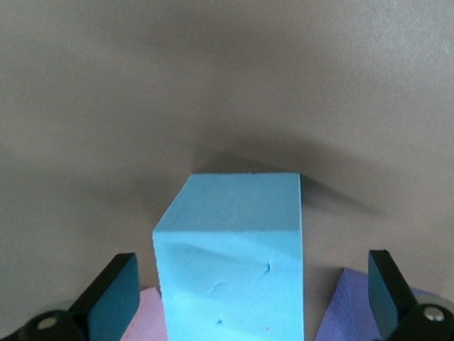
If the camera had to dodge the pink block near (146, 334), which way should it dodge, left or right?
right
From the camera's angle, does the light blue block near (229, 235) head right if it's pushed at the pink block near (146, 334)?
no
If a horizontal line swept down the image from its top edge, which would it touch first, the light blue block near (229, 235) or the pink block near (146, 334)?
the light blue block
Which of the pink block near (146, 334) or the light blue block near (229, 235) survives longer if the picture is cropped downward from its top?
the pink block
